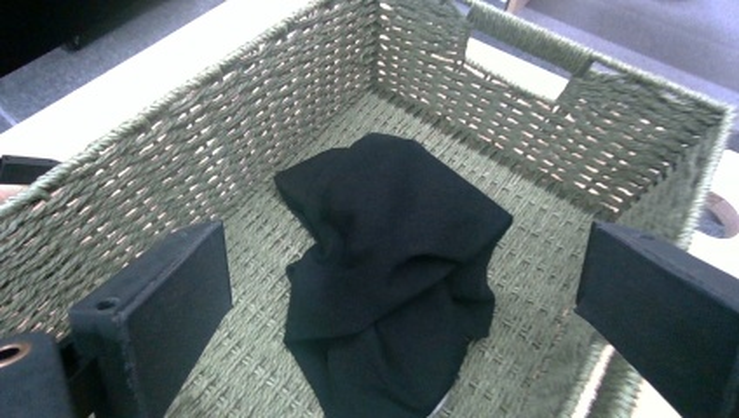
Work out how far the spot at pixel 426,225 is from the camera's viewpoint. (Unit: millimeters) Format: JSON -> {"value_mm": 198}
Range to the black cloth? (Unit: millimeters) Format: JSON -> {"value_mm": 192}
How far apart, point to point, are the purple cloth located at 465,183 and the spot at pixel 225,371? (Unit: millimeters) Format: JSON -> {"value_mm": null}
